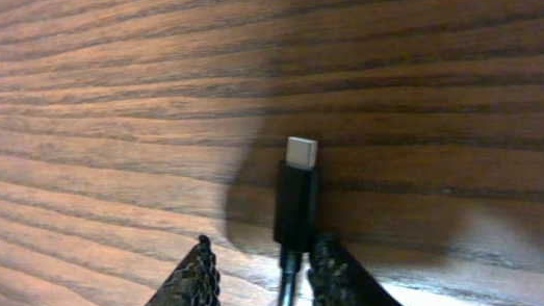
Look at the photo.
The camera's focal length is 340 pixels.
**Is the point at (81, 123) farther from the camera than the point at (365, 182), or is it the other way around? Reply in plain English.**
That would be the point at (81, 123).

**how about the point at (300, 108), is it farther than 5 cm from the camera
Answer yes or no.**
Yes.

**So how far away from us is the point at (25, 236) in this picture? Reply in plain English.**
Its depth is about 14.5 cm.

